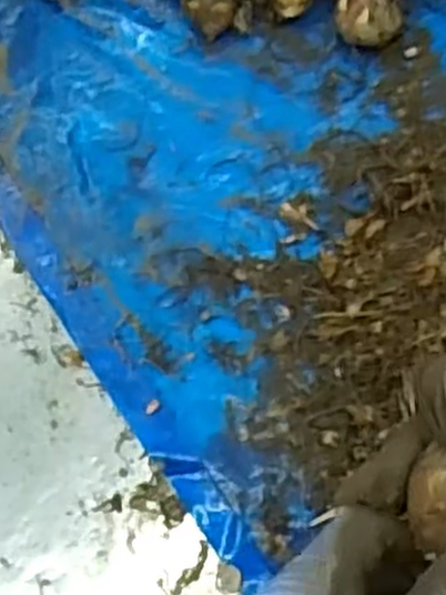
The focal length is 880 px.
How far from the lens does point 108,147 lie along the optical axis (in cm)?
61.2

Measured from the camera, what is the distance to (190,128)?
60.9 centimetres

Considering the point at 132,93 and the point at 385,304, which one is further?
the point at 132,93

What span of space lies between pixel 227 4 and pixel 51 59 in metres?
0.129

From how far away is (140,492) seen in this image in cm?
56.0

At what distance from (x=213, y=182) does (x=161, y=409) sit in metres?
0.155

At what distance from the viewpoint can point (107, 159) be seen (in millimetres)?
609

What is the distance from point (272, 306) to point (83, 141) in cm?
17.5

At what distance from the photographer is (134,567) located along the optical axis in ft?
1.808

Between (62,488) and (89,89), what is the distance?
275 millimetres

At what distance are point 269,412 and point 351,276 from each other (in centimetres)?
10.1

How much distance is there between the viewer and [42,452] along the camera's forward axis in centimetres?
57.3

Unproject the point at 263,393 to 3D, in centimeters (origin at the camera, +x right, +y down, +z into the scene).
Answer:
(2.6, 6.2, 56.8)

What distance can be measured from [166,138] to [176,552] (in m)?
0.276

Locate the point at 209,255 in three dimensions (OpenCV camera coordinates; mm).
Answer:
(-10, -27, 587)

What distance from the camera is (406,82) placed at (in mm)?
600

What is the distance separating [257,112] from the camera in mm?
607

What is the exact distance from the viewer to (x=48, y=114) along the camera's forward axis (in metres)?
0.620

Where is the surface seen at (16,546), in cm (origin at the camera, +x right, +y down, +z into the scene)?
(-13.7, 16.4, 56.1)
